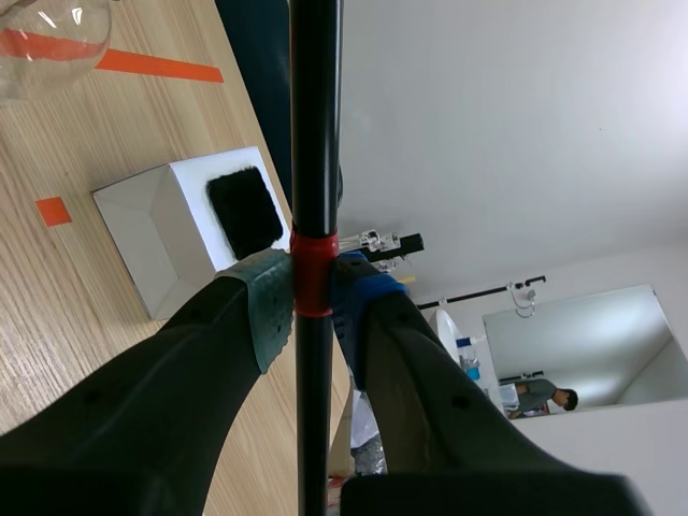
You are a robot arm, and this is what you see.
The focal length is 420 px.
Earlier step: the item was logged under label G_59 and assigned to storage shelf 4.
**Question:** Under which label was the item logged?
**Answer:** G_59

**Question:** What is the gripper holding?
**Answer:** A black rod with a red band

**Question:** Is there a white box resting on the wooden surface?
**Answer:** Yes, a white box is sitting on the wooden surface.

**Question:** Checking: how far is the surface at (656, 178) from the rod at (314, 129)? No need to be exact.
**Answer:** 228cm

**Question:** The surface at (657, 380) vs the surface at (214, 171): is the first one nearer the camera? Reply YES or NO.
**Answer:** NO

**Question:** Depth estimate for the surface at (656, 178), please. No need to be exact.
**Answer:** 188cm

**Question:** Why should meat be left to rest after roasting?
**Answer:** Resting lets the juices settle back through the meat so it stays moist when cut.

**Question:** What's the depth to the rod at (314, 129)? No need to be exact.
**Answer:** 10cm

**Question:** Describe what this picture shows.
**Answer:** A gripper holds a dark rod above a wooden tabletop with a white box, orange tape and a clear rounded object, while a person is visible in the background.

